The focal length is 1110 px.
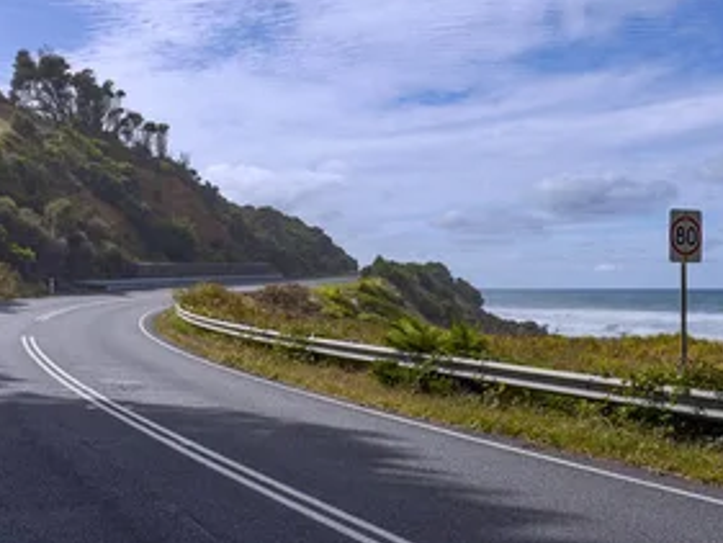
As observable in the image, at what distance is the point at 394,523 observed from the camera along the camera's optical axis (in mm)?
7979

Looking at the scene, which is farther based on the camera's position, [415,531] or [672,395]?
[672,395]

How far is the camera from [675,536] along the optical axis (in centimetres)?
769

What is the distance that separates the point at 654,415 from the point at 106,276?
2367 inches

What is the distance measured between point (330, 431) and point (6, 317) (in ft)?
84.9

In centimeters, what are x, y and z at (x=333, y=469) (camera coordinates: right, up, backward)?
(-26, -184, -1030)

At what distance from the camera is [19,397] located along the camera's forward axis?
15.4 m

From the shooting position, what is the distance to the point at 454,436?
1281cm

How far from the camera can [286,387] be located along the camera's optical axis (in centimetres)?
1840

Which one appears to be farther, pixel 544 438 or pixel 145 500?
pixel 544 438

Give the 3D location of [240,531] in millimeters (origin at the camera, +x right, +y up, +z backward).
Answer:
(-838, -1802, -7678)

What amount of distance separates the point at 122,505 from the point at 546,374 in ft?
22.8

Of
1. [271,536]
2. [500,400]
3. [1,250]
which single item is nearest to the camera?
[271,536]

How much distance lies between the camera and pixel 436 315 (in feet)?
150

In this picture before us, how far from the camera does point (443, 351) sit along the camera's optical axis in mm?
16737

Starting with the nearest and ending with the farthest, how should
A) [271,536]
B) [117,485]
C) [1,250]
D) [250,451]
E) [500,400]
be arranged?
[271,536] < [117,485] < [250,451] < [500,400] < [1,250]

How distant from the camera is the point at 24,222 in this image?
63.7 meters

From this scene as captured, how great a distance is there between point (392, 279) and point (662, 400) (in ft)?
113

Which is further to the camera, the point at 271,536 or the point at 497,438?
the point at 497,438

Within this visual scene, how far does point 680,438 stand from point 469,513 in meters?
4.61

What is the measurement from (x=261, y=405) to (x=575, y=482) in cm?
662

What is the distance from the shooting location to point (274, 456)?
11.0m

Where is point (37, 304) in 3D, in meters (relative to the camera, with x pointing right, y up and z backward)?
(-13.36, -1.39, -45.64)
